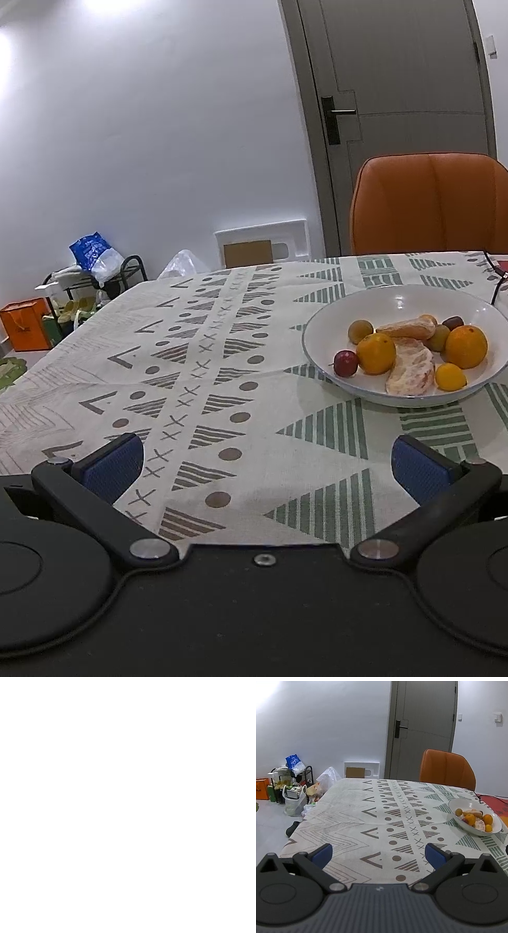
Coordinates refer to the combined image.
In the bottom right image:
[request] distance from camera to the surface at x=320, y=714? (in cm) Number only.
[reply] 143
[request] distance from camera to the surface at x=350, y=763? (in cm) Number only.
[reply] 175
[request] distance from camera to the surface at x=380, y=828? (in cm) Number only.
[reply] 36
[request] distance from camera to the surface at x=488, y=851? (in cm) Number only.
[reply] 30
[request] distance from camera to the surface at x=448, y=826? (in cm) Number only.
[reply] 39
